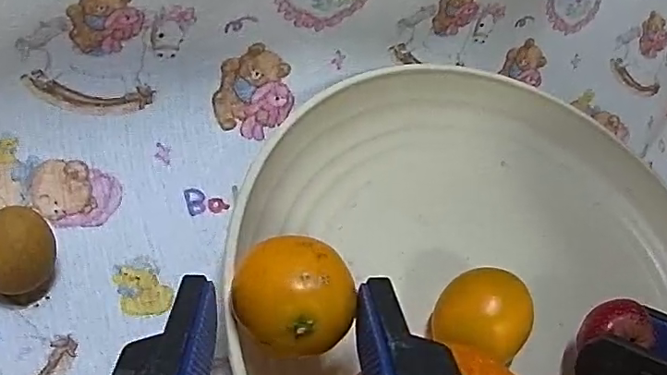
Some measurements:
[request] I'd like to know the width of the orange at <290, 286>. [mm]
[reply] 27 mm
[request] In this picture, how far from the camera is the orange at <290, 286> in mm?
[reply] 116 mm
